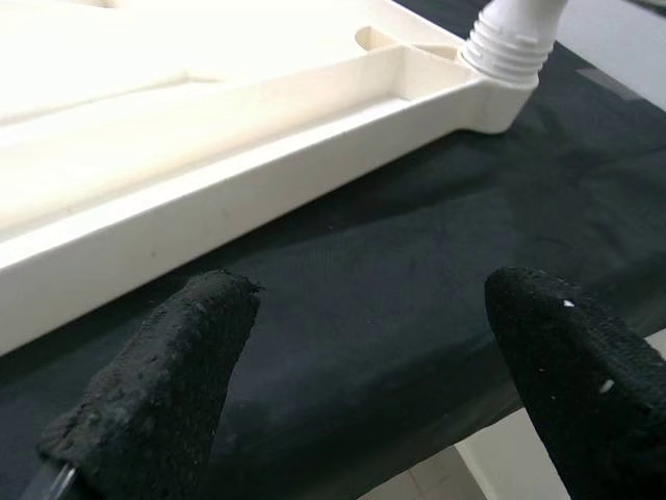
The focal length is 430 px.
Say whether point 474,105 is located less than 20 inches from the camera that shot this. Yes
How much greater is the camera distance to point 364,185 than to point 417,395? About 2.4 inches
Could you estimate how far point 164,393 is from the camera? About 2.4 inches
